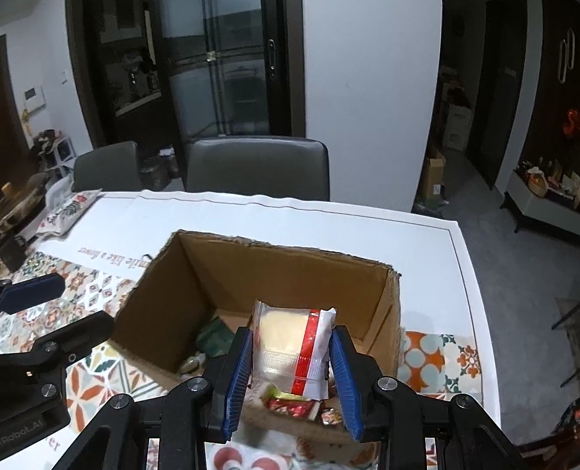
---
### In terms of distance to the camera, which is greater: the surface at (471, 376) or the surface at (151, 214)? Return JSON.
{"answer": "surface at (151, 214)"}

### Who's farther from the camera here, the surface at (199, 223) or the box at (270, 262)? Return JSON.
{"answer": "surface at (199, 223)"}

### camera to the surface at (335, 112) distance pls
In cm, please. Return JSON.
{"answer_cm": 115.4}

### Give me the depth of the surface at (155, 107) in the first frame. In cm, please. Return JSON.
{"answer_cm": 208.3}

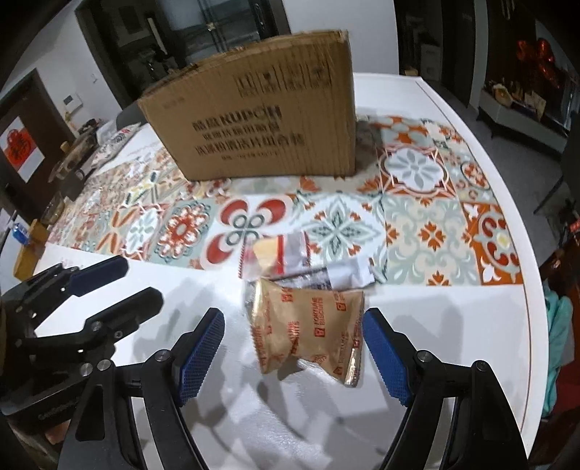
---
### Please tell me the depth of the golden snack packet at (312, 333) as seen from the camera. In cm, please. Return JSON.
{"answer_cm": 12.7}

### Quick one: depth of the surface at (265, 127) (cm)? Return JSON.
{"answer_cm": 19.5}

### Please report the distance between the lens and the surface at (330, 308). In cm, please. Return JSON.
{"answer_cm": 13.8}

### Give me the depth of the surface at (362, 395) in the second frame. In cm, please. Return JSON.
{"answer_cm": 12.9}

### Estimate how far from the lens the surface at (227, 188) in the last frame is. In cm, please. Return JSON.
{"answer_cm": 27.0}

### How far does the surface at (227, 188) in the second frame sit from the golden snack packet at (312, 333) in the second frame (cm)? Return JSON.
{"answer_cm": 21.5}

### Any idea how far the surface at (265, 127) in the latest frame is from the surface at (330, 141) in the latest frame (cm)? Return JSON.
{"answer_cm": 6.4}

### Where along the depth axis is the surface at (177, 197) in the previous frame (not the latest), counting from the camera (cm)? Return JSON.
{"answer_cm": 64.1}

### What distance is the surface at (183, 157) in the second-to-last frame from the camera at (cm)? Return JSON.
{"answer_cm": 160.4}

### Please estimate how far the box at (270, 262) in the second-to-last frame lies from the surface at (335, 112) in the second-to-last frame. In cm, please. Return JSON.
{"answer_cm": 110.0}

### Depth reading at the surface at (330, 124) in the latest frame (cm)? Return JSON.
{"answer_cm": 17.7}

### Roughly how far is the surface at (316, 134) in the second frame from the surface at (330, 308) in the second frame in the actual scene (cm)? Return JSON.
{"answer_cm": 15.7}

